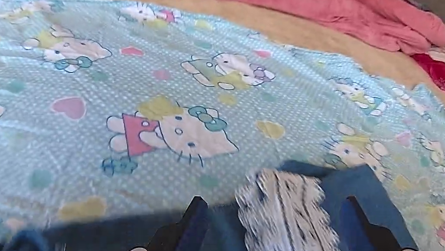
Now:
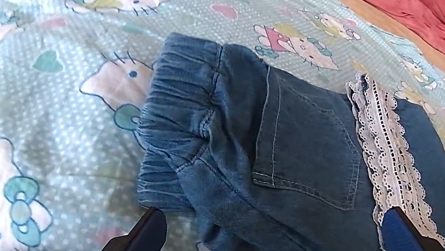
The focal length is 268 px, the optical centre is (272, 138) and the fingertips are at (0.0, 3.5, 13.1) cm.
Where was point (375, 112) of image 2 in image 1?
[283, 238]
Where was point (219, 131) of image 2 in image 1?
out of view
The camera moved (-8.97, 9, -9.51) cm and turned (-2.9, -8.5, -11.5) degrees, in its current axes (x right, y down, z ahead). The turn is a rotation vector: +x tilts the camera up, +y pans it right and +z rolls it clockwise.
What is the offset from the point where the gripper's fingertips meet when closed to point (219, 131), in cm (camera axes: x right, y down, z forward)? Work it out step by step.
In image 1: out of view, so can't triangulate
Estimated depth ≈ 13.8 cm
Right of the camera = (x - centre x) * depth / focal length = (219 - 272) * 13.8 / 268 = -2.7 cm
Down from the camera = (y - centre y) * depth / focal length = (131 - 138) * 13.8 / 268 = -0.4 cm
From the fingertips = (right, down, depth) - fingertips = (-2.7, -0.4, 13.8) - (0.0, 3.5, 13.1) = (-2.7, -3.9, 0.7) cm
Between the fingers? no
